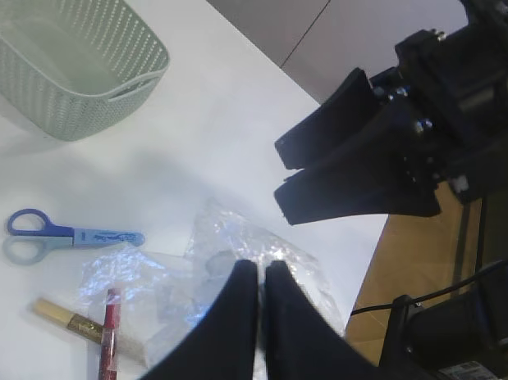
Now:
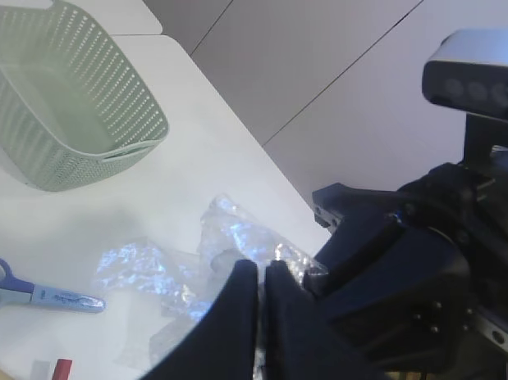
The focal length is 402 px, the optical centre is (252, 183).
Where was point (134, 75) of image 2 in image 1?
[124, 7]
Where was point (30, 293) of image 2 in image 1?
[72, 237]
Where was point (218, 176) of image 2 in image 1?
[234, 102]
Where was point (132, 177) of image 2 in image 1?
[146, 115]
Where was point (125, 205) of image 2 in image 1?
[145, 144]
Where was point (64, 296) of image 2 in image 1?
[104, 235]
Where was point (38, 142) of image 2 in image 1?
[43, 92]
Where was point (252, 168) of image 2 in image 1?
[268, 88]
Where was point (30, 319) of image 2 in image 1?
[77, 259]
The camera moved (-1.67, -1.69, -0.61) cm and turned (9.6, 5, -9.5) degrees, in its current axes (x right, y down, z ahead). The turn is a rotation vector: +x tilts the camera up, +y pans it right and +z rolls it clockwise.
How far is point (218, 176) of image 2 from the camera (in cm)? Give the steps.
In image 1: (234, 102)
Lens distortion: small
With the camera's turn undone = (234, 102) rotated by (-9.6, -5, 9.5) degrees = (207, 165)
Shift in x = 207 − 218 = -11 px
Pixels from centre = 207 − 252 = -45 px
Depth = (focal length × move right − pixels from centre × move ahead) ÷ shift = (402 × (-1.67) − (-45) × (-0.61)) ÷ (-11) = (-671.34 − 27.45) ÷ (-11) = -698.79 ÷ (-11) = 63.5 cm
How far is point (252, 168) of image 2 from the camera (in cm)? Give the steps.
In image 1: (268, 88)
Lens distortion: small
With the camera's turn undone = (268, 88) rotated by (-9.6, -5, 9.5) degrees = (243, 158)
Shift in y = 158 − 168 = -10 px
Pixels from centre = 158 − 183 = -25 px
Depth = (focal length × move down − pixels from centre × move ahead) ÷ shift = (402 × (-1.69) − (-25) × (-0.61)) ÷ (-10) = (-679.38 − 15.25) ÷ (-10) = -694.63 ÷ (-10) = 69.5 cm
